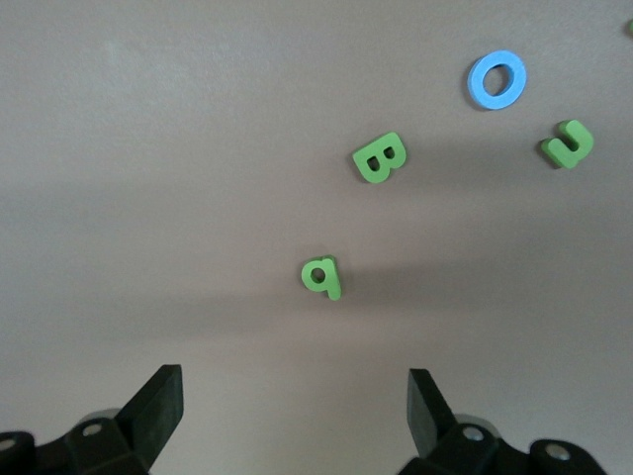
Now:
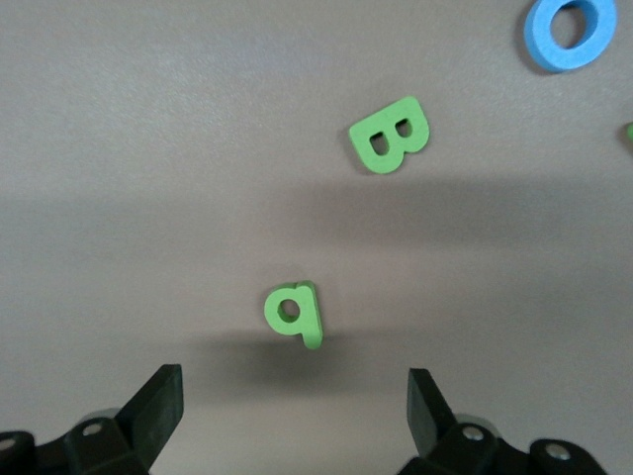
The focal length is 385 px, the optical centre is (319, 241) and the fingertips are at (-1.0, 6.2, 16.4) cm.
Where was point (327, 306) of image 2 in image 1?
[344, 272]
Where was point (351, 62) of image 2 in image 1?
[351, 110]
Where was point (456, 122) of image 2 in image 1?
[424, 145]
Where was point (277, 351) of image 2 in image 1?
[310, 302]
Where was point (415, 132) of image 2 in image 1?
[397, 155]
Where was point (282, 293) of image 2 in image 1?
[313, 264]
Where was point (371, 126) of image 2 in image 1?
[367, 152]
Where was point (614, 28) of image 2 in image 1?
[525, 82]
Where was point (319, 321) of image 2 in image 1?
[339, 282]
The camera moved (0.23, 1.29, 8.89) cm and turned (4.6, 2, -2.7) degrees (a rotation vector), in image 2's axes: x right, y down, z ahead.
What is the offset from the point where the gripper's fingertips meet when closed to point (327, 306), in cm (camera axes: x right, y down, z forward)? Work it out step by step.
In image 1: (344, 272)
Lens distortion: small
With the camera's turn undone = (344, 272) rotated by (-4.6, -2, 2.7) degrees = (328, 304)
Shift in y = 304 − 306 = -2 px, too small to triangulate
Depth ≈ 18.6 cm
Right of the camera = (x − centre x) × depth ÷ focal length = (327 − 319) × 18.6 ÷ 385 = 0.4 cm
Down from the camera = (y − centre y) × depth ÷ focal length = (306 − 241) × 18.6 ÷ 385 = 3.1 cm
Offset = (right, down, depth) − fingertips = (0.4, 3.1, 18.6) − (-1.0, 6.2, 16.4) = (1.4, -3.1, 2.2) cm
Between the fingers? no
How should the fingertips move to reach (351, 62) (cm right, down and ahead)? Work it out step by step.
In image 1: (351, 110)
Lens distortion: small
With the camera's turn undone = (351, 110) rotated by (-4.6, -2, 2.7) degrees = (342, 145)
Shift in y = 145 − 62 = 83 px
Pixels from centre = 145 − 241 = -96 px
Depth = (focal length × move down − pixels from centre × move ahead) ÷ shift = (385 × 1.29 − (-96) × 8.89) ÷ 83 = (496.65 − (-853.44)) ÷ 83 = 1350.09 ÷ 83 = 16.3 cm
Right of the camera = (x − centre x) × depth ÷ focal length = (351 − 319) × 16.3 ÷ 385 = 1.4 cm
Down from the camera = (y − centre y) × depth ÷ focal length = (62 − 241) × 16.3 ÷ 385 = -7.6 cm
Offset = (right, down, depth) − fingertips = (1.4, -7.6, 16.3) − (-1.0, 6.2, 16.4) = (2.4, -13.8, -0.1) cm
Between the fingers? no
